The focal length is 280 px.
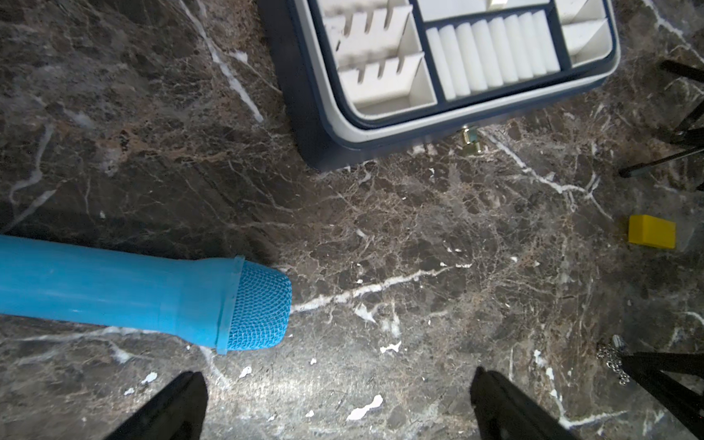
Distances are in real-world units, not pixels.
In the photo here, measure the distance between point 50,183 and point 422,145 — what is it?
0.246m

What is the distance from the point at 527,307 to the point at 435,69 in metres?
0.227

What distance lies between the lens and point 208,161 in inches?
6.97

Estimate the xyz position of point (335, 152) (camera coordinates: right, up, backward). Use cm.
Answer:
(-1.0, 3.6, -15.9)

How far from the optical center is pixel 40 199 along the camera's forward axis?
0.476 feet

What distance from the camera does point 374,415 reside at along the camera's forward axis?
0.212 m

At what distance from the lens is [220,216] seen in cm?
17.8

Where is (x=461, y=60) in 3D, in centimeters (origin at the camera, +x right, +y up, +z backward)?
(6.3, 8.6, -16.7)

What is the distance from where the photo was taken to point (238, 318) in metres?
0.136

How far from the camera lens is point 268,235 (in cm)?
18.9

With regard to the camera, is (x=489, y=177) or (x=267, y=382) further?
(x=489, y=177)

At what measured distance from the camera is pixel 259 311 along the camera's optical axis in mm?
140

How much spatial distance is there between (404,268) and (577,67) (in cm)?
17.5

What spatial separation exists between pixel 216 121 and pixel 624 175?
0.417 meters

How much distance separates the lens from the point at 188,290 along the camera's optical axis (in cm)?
13.3

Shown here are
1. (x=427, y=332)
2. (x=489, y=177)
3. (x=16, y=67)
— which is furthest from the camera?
(x=489, y=177)

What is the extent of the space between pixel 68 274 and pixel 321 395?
0.531ft

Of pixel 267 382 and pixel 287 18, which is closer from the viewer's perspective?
pixel 287 18

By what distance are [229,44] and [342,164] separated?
10.6 centimetres

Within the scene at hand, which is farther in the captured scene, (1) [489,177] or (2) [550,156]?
(2) [550,156]

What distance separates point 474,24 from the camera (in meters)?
0.172

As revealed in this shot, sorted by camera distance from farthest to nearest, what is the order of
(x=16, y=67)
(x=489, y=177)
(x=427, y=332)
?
(x=489, y=177) > (x=427, y=332) > (x=16, y=67)

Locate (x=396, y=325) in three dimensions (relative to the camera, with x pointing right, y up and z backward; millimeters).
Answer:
(34, -78, -222)
